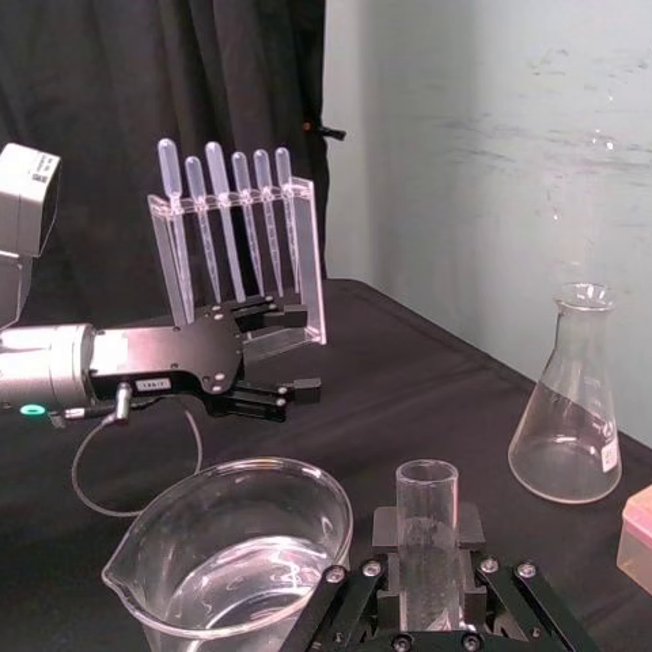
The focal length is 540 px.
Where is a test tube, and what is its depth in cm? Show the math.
Location: (425, 603)
Edges: (398, 545), (457, 544)
Size in pixels = √((457 − 398)² + (545 − 544)²) = 59 px
Physical size ≈ 1.6 cm
Distance = focal length × physical size ÷ size in pixels = 540 × 1.6 ÷ 59 = 14.6 cm
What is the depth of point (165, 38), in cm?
89.8
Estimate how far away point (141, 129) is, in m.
1.01
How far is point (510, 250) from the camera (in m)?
0.93
